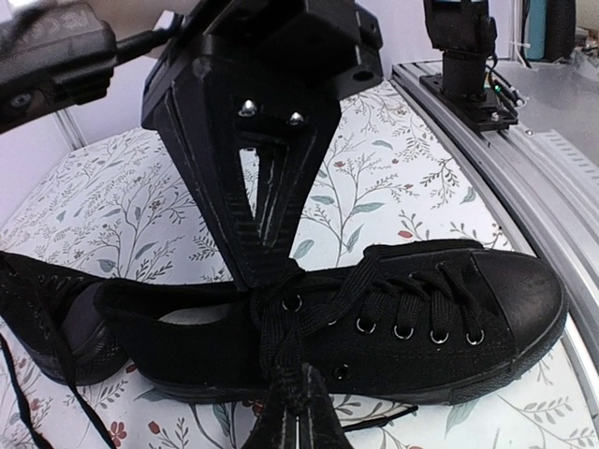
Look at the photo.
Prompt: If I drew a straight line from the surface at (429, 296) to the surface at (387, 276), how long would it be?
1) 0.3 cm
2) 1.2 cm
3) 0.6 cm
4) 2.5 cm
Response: 4

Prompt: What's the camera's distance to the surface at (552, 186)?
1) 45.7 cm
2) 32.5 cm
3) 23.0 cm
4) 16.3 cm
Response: 3

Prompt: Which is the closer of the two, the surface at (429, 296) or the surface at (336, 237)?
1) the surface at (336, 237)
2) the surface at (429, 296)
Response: 2

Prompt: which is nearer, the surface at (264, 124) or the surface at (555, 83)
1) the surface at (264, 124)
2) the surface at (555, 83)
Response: 1

